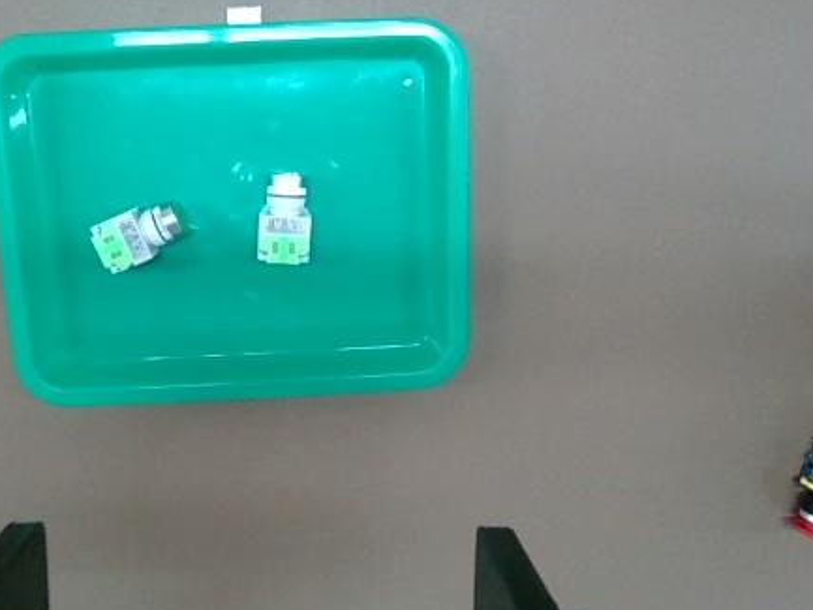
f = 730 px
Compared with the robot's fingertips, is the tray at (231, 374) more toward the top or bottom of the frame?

top

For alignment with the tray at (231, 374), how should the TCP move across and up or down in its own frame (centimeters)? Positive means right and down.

(-4.9, 5.1)

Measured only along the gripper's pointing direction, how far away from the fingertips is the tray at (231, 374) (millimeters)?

376

